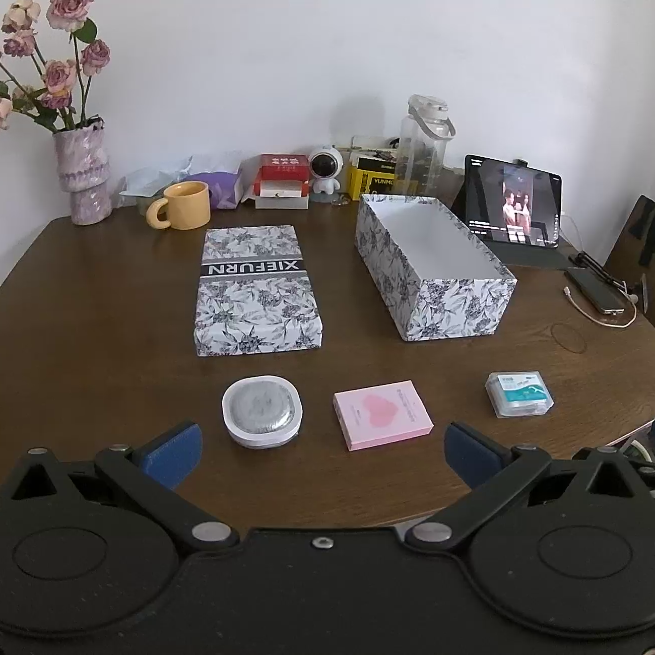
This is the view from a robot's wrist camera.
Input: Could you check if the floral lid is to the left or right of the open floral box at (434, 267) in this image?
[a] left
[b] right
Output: [a] left
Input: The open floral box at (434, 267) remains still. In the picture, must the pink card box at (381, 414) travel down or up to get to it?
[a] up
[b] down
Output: [a] up
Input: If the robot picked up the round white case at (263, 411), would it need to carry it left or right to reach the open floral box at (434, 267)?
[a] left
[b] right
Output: [b] right
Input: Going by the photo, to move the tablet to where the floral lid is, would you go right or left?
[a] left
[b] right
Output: [a] left
